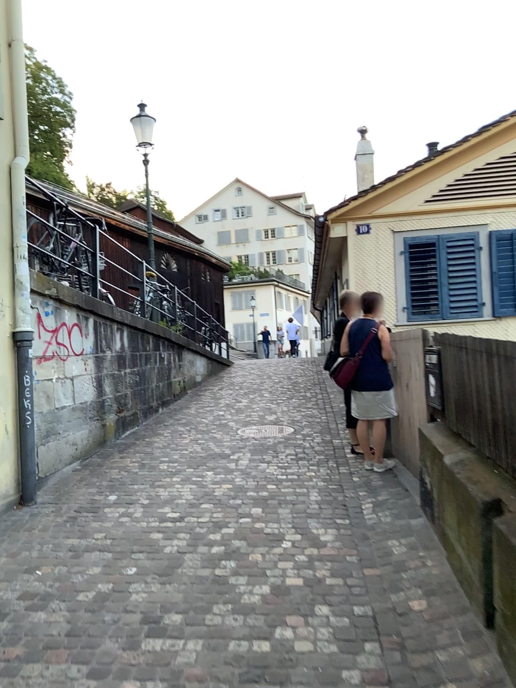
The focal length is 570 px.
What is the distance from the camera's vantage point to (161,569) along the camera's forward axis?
323 cm

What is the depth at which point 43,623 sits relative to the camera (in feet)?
8.82

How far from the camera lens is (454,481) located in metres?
2.83

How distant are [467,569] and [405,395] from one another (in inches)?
78.2

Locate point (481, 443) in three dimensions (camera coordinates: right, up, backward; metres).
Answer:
(1.13, -0.54, -2.88)

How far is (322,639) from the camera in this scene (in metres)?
2.53

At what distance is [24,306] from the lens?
4555 millimetres

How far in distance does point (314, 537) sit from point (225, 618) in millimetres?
1047

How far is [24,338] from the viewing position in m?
4.54

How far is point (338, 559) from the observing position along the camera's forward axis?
330cm

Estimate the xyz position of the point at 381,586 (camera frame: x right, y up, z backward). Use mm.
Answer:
(644, -1286, -2943)

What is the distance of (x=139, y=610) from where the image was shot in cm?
280

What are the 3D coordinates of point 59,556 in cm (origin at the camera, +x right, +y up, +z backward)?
(-119, -132, -344)

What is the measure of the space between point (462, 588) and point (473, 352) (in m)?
1.15

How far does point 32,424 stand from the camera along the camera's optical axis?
466 centimetres
